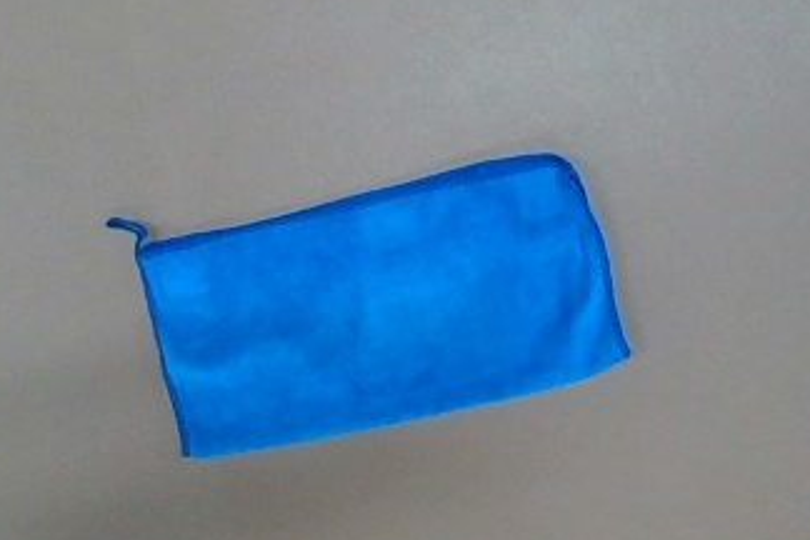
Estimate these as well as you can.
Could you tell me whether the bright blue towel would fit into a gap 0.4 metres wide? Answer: yes
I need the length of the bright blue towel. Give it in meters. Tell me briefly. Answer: 0.296 metres.
